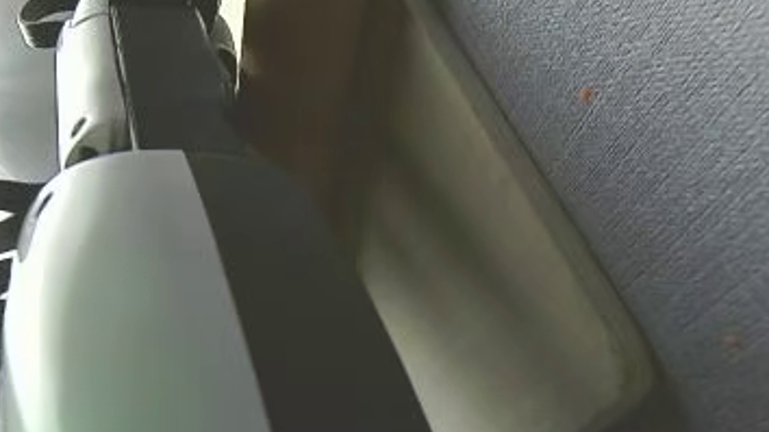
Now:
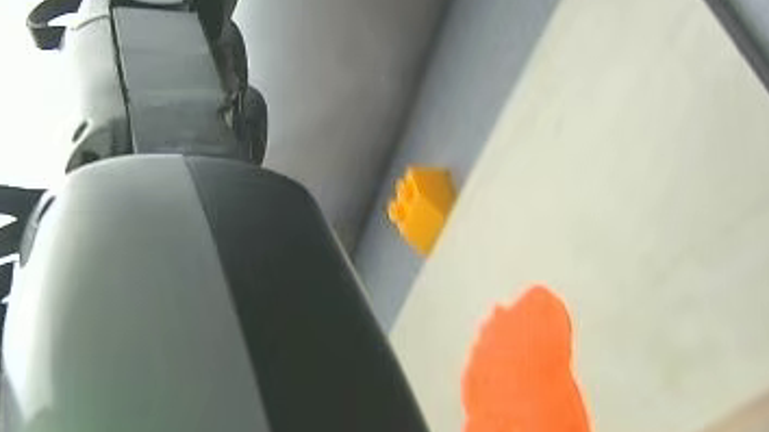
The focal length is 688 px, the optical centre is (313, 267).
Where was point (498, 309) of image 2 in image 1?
hidden
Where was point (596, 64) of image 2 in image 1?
out of view
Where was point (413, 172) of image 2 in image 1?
hidden
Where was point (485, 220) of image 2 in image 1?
hidden
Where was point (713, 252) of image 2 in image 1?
hidden
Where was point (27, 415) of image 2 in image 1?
on the gripper
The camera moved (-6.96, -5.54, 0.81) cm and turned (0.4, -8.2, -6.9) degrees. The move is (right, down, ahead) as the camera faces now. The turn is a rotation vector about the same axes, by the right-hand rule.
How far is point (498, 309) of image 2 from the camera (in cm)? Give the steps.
Same point in image 1: hidden, so can't triangulate
Estimated depth ≈ 27.9 cm
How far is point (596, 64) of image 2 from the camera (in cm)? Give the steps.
Same point in image 1: out of view, so can't triangulate
Estimated depth ≈ 21.8 cm
